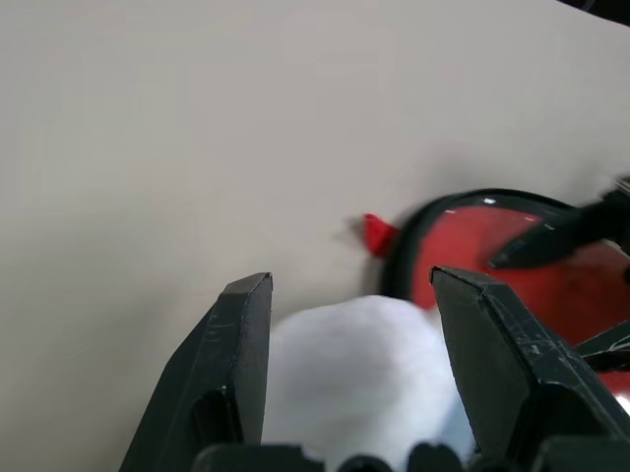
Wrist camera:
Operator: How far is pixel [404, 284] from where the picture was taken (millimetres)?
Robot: Looks like 191 millimetres.
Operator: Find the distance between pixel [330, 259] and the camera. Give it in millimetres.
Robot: Roughly 211 millimetres from the viewpoint.
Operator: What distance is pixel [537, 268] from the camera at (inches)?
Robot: Roughly 8.7 inches from the viewpoint.
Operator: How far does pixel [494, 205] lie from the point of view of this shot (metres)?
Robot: Approximately 0.241 metres.
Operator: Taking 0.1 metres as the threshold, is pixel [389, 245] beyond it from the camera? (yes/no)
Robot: Yes.
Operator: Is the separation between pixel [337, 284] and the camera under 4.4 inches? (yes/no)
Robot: No.
